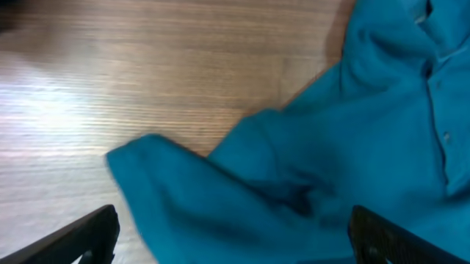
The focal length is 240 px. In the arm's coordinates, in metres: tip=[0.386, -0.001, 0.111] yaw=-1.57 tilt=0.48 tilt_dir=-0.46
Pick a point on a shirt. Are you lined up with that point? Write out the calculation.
Shirt: pixel (364, 144)
Where the gripper would land: (203, 166)
Error right in the image: about 0.167 m
Error up in the image: about 0.019 m
Image right, in the arm's axes = (cos(yaw), sin(yaw)) = (cos(-1.57), sin(-1.57)) = (0.001, -1.000)
Image up, in the arm's axes = (-sin(yaw), cos(yaw)) = (1.000, 0.001)
Move = error right * image right + error up * image up = 0.167 * (0.001, -1.000) + 0.019 * (1.000, 0.001) = (0.019, -0.167) m
Target = tip + move = (0.386, -0.001) + (0.019, -0.167) = (0.405, -0.168) m
Length of the move = sqrt(0.019^2 + (-0.167)^2) = 0.168 m
Lined up (within 0.02 m)? 0.168 >= 0.02, so no
